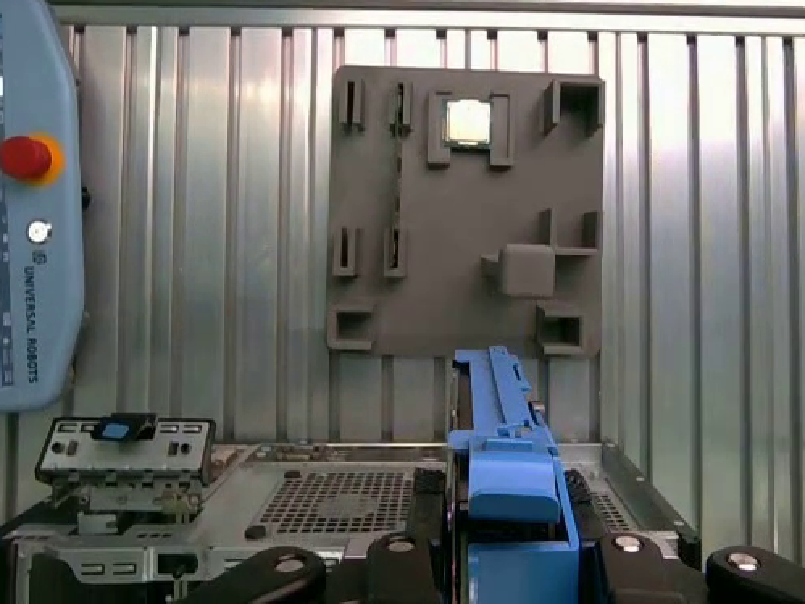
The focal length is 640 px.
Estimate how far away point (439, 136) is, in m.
0.474
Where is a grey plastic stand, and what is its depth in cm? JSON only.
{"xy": [465, 228], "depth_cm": 48.1}
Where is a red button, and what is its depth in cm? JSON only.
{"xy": [25, 159], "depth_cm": 41.8}
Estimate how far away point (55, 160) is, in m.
0.436
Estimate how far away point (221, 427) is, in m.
0.476
